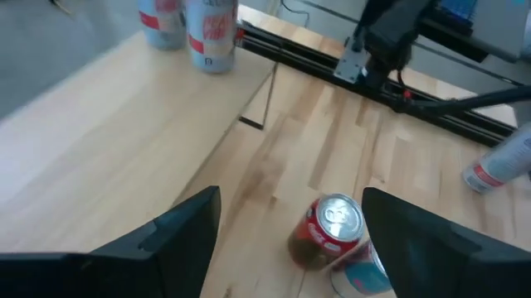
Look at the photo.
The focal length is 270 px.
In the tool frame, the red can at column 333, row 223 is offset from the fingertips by 2 inches right, 4 inches down and 6 inches forward.
